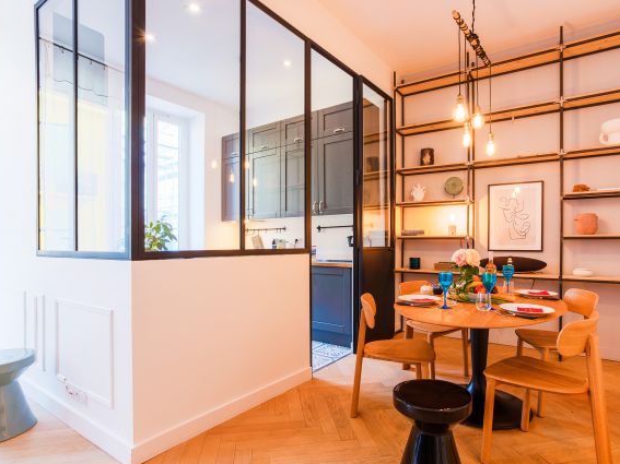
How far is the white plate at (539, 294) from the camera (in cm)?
248.3
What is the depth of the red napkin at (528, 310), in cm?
192.8
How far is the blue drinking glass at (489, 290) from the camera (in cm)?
209.4
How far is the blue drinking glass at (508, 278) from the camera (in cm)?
258.6
